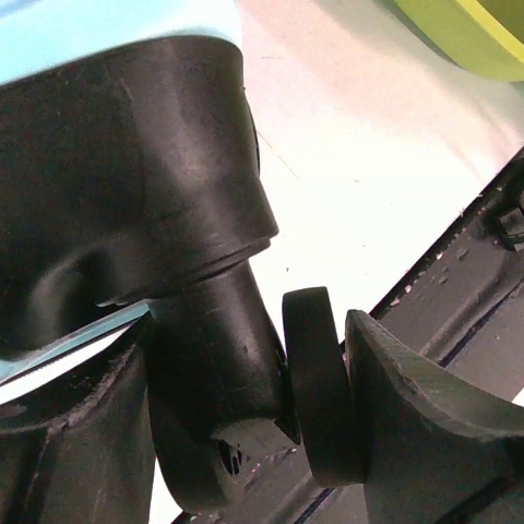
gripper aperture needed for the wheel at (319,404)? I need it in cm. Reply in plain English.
To grasp the wheel at (319,404), the gripper must open about 1.4 cm.
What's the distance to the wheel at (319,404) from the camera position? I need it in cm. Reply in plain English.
Along the camera's viewing axis, the wheel at (319,404) is 11.6 cm out.
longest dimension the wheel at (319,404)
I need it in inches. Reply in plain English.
Taking its longest dimension, the wheel at (319,404) measures about 2.1 in.
